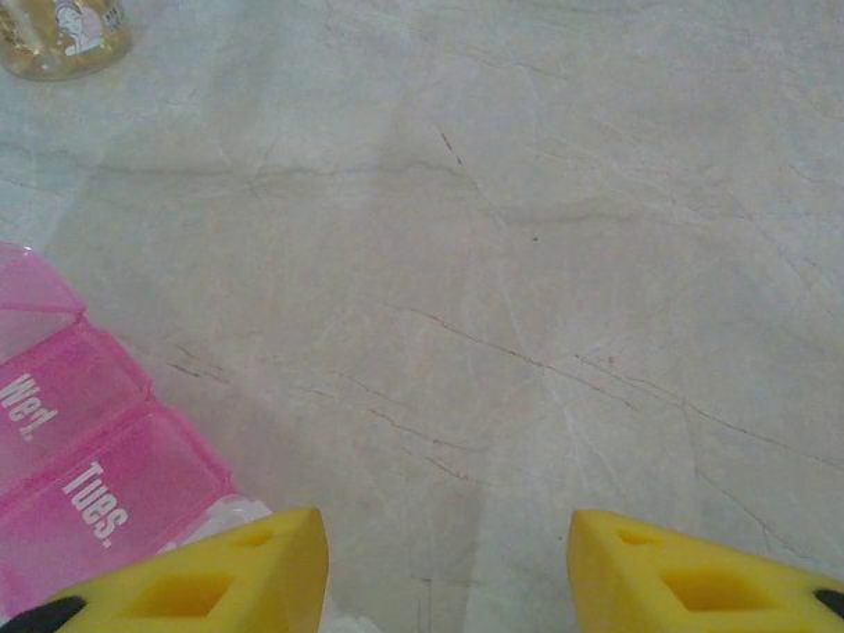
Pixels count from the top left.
Input: If a hook dragged the pink pill box at (106, 472) horizontally until it lined up with the picture's centre, would it move right or left?
Output: right
Input: In the camera's view, which way, left or right, should the jar at (53, 40) be pushed to move it away from the gripper?
Output: left
Input: Which direction, right or left, would you tug the jar at (53, 40) to get it nearer the middle of the image?
Output: right
